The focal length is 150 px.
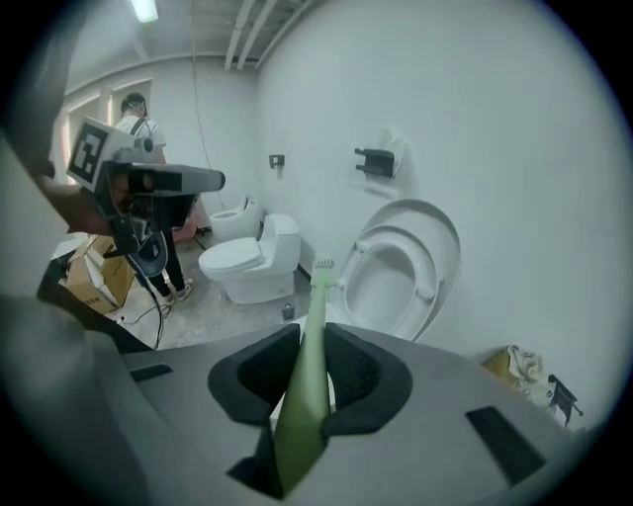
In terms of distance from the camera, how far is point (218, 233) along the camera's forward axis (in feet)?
5.300

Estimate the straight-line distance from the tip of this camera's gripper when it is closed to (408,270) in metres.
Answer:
0.460

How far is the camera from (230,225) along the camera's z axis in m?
1.616

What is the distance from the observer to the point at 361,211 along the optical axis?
80.1 cm

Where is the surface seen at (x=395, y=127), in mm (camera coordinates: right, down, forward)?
(339, -529, 491)

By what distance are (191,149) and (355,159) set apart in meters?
2.275

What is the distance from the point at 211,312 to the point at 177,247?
1.316m

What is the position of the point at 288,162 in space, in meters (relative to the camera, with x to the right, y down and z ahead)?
(-0.265, -0.834, 1.283)

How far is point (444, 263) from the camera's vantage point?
1.079 feet

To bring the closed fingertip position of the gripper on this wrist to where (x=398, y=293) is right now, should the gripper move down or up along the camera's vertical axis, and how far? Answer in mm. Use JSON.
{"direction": "down", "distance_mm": 100}

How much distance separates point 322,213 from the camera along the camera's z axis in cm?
108.6

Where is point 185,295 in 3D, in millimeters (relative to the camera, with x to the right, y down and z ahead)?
(-1183, 404, 1064)

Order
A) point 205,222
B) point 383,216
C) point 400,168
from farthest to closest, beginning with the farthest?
point 205,222 > point 400,168 > point 383,216

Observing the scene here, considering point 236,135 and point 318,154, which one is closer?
point 318,154

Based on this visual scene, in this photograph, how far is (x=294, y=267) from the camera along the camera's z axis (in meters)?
1.143

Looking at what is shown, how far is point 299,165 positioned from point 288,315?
3.764 ft

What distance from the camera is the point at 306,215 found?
1274mm

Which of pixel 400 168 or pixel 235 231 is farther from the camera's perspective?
pixel 235 231

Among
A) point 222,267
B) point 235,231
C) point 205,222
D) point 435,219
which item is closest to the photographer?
point 435,219

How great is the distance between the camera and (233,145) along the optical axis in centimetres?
175.3

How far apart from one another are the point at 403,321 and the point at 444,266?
0.220 m

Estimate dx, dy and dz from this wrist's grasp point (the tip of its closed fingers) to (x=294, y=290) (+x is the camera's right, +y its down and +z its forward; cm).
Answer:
(-21.3, 34.2, 133.9)

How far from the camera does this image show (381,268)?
53.6 centimetres

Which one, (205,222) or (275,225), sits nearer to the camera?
(275,225)

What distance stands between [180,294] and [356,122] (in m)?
1.843

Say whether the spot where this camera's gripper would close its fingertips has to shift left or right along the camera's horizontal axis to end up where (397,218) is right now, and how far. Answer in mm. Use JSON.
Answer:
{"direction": "right", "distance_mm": 273}

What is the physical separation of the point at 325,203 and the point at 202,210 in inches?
80.75
